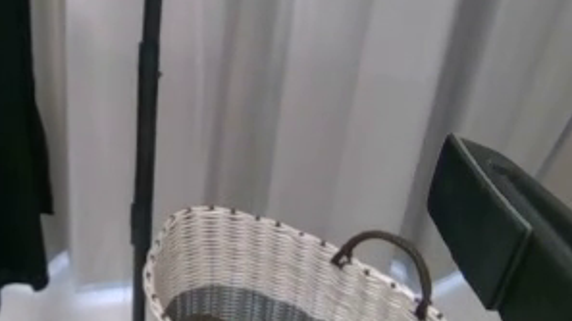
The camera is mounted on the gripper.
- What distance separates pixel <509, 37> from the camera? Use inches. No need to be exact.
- 53 inches
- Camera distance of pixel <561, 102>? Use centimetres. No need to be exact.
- 147 centimetres
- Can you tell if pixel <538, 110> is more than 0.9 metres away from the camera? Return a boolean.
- True
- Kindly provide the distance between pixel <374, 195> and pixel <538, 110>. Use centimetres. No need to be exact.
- 39 centimetres
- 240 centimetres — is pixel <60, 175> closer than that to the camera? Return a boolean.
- True
